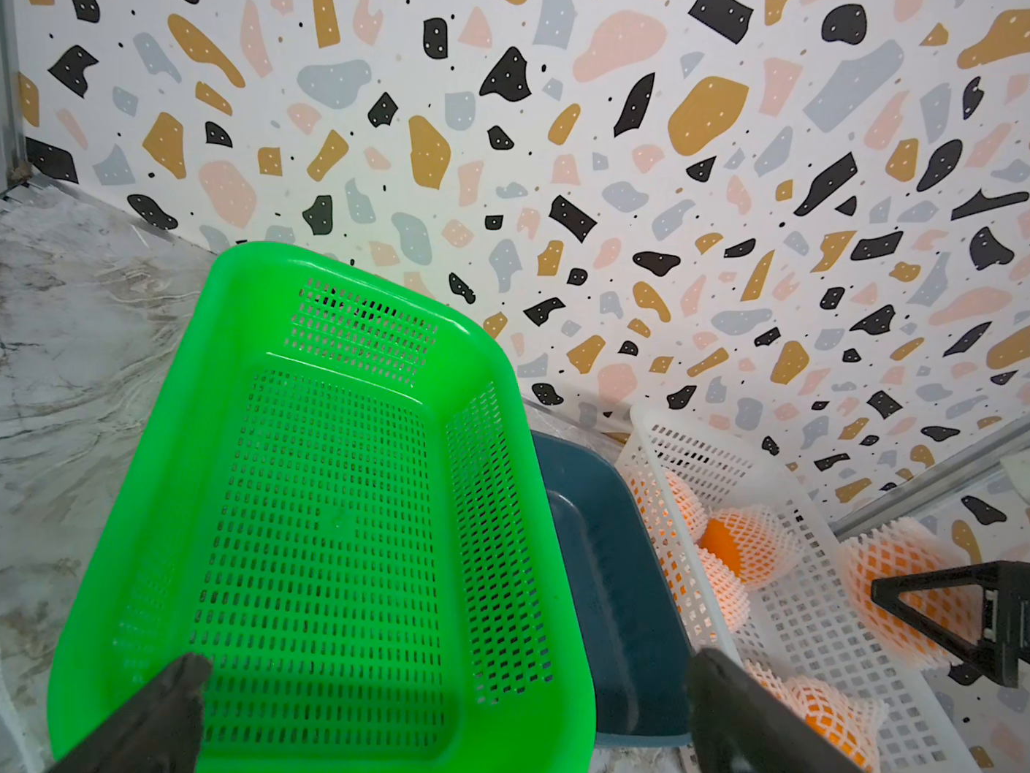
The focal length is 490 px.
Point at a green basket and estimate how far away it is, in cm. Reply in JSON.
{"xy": [331, 542], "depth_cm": 36.6}
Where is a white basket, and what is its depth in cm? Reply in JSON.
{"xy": [803, 633], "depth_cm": 50.9}
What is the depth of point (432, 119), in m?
0.44
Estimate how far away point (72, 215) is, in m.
0.45
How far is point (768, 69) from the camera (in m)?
0.41
